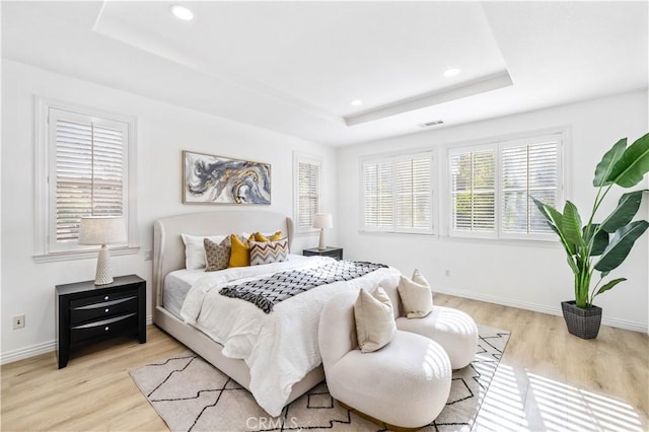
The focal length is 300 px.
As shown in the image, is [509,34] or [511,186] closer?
[509,34]

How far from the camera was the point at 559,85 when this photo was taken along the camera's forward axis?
3049mm

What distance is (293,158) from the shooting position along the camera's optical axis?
16.7ft

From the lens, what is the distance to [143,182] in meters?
3.37

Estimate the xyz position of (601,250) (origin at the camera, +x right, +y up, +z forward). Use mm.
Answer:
(2879, -363, 3121)

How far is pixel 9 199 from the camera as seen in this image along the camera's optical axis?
8.45 ft

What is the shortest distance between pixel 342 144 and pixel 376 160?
750mm

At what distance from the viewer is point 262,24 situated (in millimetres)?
2213

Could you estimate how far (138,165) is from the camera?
3.32 m

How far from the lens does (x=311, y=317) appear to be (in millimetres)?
2158

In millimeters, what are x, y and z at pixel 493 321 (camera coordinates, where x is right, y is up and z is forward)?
(1977, -1241, 3521)

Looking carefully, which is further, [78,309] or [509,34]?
[78,309]

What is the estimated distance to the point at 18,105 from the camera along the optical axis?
8.61ft

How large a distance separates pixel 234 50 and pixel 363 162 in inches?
135

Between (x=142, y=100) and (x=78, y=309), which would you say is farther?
(x=142, y=100)

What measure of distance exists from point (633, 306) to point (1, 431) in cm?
550

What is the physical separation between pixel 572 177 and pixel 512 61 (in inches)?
76.2

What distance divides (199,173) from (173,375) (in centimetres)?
234

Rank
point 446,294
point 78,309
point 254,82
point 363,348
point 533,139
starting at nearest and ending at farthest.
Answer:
point 363,348
point 78,309
point 254,82
point 533,139
point 446,294

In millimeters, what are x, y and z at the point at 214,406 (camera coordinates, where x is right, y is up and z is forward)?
(-732, -1265, 2000)

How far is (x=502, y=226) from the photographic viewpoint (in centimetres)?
412

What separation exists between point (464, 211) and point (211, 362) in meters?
3.83

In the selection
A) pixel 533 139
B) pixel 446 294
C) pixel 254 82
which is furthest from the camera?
pixel 446 294
